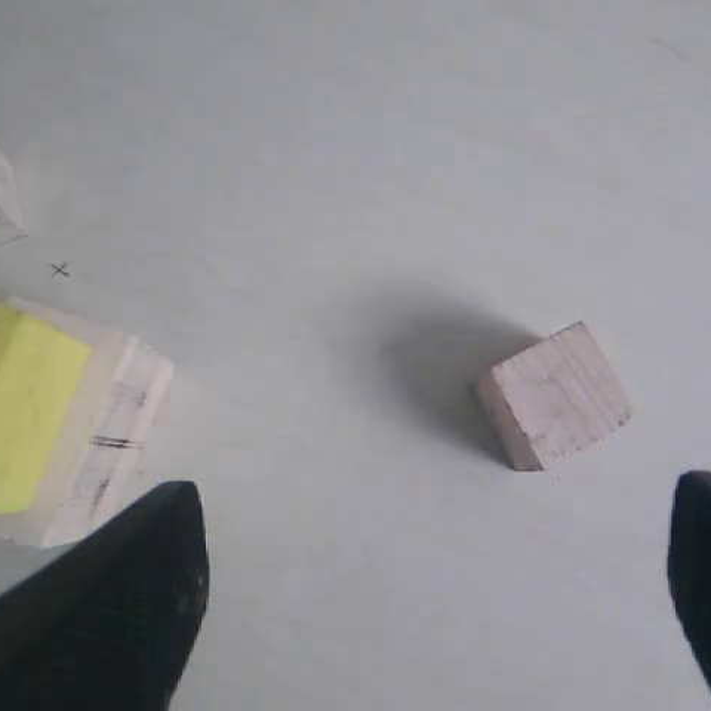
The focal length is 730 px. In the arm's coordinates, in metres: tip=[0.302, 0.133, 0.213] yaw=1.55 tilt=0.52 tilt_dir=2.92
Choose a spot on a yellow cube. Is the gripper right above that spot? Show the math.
Yellow cube: at (18, 363)
Spot straight below the gripper: (365, 467)
Gap right in the picture ≈ -0.108 m
Gap up in the picture ≈ 0.034 m
Picture right, in the arm's axes = (cos(yaw), sin(yaw)) = (cos(1.55), sin(1.55)) = (0.021, 1.000)
Picture up, in the arm's axes = (-sin(yaw), cos(yaw)) = (-1.000, 0.021)
Move = gap right * picture right + gap up * picture up = -0.108 * (0.021, 1.000) + 0.034 * (-1.000, 0.021) = (-0.036, -0.107) m
New position = tip + move = (0.302, 0.133) + (-0.036, -0.107) = (0.266, 0.026) m
Distance to move = sqrt((-0.036)^2 + (-0.107)^2) = 0.113 m
Lined up (within 0.02 m)? 0.113 >= 0.02, so no
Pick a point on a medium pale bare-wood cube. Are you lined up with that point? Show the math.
Medium pale bare-wood cube: at (554, 399)
Spot straight below the gripper: (365, 467)
Gap right in the picture ≈ 0.078 m
Gap up in the picture ≈ 0.032 m
Picture right, in the arm's axes = (cos(yaw), sin(yaw)) = (cos(1.55), sin(1.55)) = (0.021, 1.000)
Picture up, in the arm's axes = (-sin(yaw), cos(yaw)) = (-1.000, 0.021)
Move = gap right * picture right + gap up * picture up = 0.078 * (0.021, 1.000) + 0.032 * (-1.000, 0.021) = (-0.030, 0.079) m
New position = tip + move = (0.302, 0.133) + (-0.030, 0.079) = (0.272, 0.212) m
Distance to move = sqrt((-0.030)^2 + 0.079^2) = 0.085 m
Lined up (within 0.02 m)? 0.085 >= 0.02, so no
